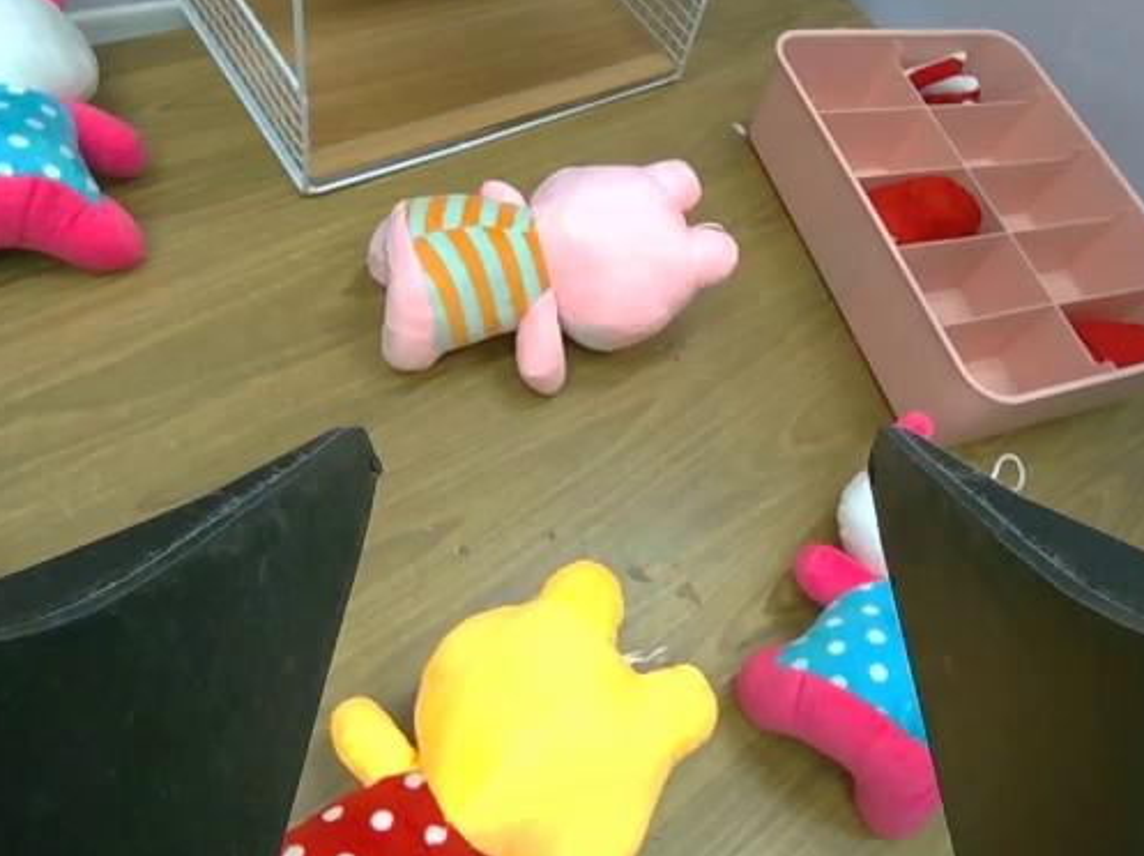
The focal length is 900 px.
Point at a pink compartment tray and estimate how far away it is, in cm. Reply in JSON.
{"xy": [958, 323], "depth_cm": 56.7}
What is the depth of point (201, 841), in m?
0.096
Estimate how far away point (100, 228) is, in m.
0.455
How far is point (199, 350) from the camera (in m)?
0.472
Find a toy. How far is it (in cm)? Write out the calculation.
Location: (595, 261)
Endpoints: (385, 311), (737, 251)
Apparent size = sqrt((737 - 385)^2 + (311 - 251)^2) = 357 px
Actual size ≈ 19.6 cm
Distance from the camera = focal length * actual size / apparent size = 900 * 19.6 / 357 = 49.4 cm
